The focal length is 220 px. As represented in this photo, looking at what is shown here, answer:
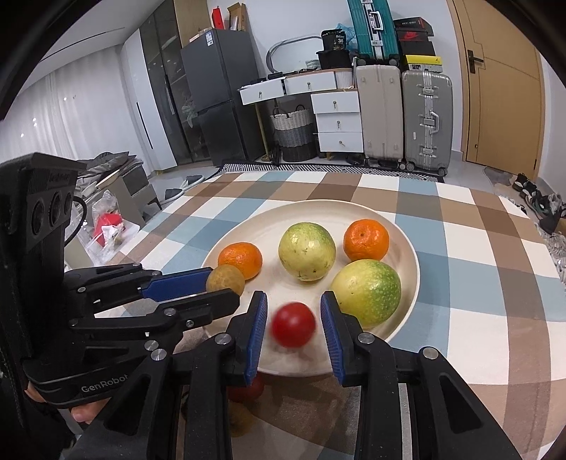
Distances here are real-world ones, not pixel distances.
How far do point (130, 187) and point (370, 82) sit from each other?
2.111m

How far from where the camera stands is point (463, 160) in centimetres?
158.5

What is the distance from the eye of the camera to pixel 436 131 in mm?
1185

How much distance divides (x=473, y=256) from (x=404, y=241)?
0.351 ft

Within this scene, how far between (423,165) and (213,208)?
1.665 m

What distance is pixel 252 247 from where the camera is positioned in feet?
0.737

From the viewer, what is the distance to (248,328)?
0.086m

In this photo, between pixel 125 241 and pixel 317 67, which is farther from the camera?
pixel 317 67

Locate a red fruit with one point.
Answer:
(248, 389)

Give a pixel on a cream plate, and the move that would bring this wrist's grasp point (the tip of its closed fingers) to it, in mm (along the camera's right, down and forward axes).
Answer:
(311,212), offset (23, -79, 158)

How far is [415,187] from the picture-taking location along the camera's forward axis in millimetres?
329

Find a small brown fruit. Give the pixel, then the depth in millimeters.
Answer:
[225, 280], 151 millimeters

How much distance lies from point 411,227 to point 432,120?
151.5 centimetres

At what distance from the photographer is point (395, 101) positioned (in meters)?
1.219

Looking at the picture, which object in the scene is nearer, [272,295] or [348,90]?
[272,295]

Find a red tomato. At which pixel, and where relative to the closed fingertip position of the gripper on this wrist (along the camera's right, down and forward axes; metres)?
[294, 324], offset (-0.001, 0.016, 0.009)

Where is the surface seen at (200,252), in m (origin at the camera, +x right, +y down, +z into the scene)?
(-0.137, 0.011, 0.300)

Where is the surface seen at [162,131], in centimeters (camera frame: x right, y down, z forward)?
(-196.9, -170.7, 249.6)

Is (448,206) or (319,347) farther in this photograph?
(448,206)

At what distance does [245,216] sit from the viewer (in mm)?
352

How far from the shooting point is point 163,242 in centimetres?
34.4
